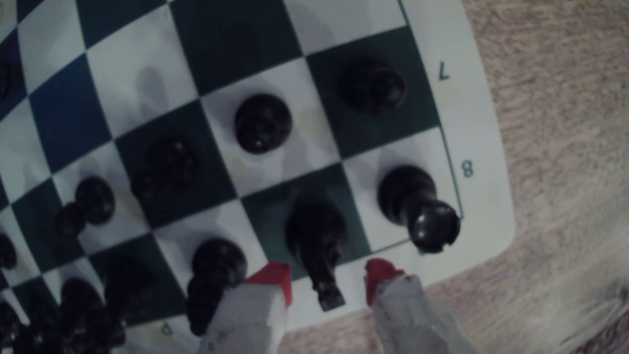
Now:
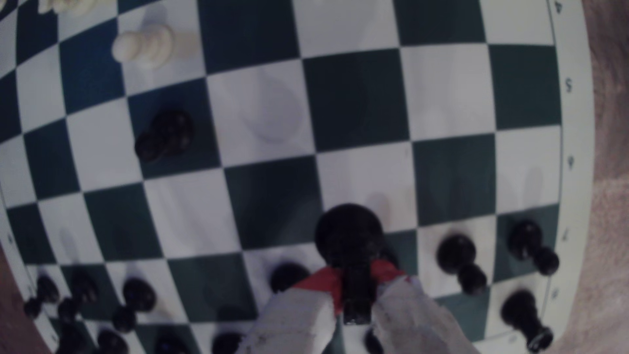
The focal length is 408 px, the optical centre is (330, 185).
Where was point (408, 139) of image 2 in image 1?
[164, 2]
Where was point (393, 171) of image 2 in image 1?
[155, 40]
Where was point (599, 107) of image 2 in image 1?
out of view
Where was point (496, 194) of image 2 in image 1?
[293, 30]
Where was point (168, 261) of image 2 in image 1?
[12, 205]
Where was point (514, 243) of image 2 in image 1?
[345, 88]
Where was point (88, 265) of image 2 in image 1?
out of view
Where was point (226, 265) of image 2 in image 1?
[45, 195]
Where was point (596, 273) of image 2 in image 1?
[535, 132]
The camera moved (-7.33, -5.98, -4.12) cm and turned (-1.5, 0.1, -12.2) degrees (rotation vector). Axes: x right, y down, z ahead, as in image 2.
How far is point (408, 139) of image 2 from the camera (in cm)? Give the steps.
In image 1: (164, 2)
Lens distortion: too large to triangulate
Depth by eye ≈ 15.6 cm
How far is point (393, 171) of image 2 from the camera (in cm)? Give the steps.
In image 1: (155, 40)
Lens distortion: too large to triangulate
Depth by eye ≈ 15.9 cm
